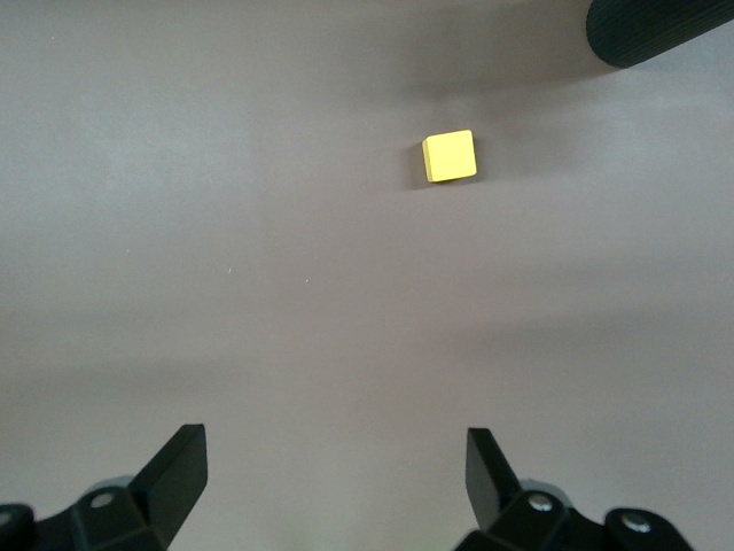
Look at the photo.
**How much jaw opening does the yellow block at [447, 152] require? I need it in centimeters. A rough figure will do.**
5 cm

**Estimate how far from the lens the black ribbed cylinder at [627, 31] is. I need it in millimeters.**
438 mm

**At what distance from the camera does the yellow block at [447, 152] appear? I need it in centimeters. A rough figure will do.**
49 cm

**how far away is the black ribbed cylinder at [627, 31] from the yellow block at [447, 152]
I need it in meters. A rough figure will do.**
0.21 m

